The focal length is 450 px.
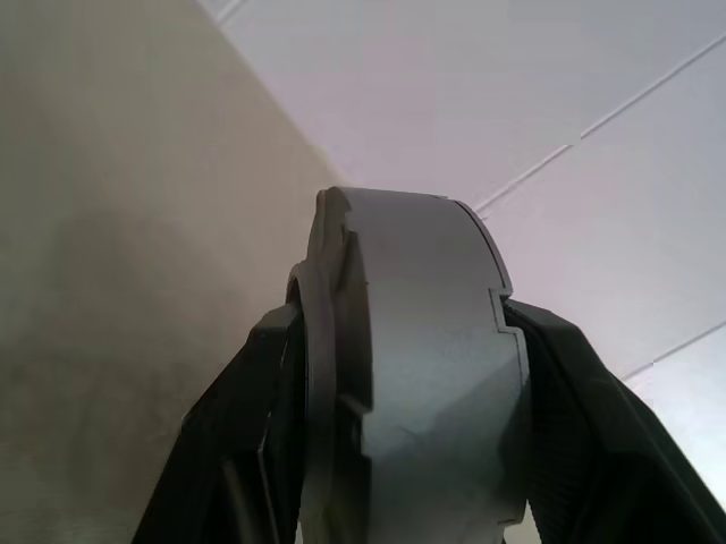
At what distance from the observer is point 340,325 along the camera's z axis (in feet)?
0.258

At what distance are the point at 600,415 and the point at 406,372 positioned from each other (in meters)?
0.028

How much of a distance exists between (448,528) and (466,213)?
0.063 m

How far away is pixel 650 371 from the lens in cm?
74.2

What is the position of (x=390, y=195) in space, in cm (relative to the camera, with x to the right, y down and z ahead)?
(0.6, -1.7, 9.9)

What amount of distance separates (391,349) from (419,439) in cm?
1.4

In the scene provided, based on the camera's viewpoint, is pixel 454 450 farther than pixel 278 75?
No

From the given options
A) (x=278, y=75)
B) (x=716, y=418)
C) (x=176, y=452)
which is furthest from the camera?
(x=716, y=418)

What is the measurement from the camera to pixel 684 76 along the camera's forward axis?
0.580m

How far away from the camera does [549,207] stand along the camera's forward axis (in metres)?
0.637

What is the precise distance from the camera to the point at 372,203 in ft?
0.300

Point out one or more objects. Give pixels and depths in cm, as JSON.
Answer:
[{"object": "casing", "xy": [420, 375], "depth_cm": 6.9}]

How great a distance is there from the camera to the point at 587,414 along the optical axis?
6.1 centimetres

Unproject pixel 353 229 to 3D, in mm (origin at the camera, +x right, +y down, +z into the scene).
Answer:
(-2, -8, 81)

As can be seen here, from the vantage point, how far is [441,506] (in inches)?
2.69

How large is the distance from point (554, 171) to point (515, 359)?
2.026 feet

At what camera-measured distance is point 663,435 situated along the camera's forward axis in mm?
62

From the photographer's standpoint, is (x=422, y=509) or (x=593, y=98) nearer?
(x=422, y=509)
